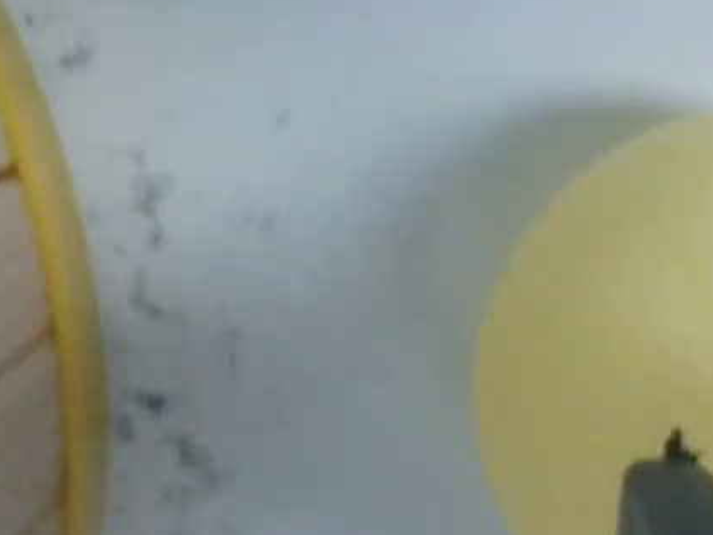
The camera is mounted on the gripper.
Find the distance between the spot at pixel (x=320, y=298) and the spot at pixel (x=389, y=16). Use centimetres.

3.4 cm

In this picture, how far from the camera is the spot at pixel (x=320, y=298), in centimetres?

18.0 cm

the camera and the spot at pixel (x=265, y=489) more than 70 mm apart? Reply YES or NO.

YES

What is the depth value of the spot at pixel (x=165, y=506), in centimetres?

18.5 cm

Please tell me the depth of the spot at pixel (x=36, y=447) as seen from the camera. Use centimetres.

15.9 cm

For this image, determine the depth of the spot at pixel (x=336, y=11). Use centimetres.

17.5 cm

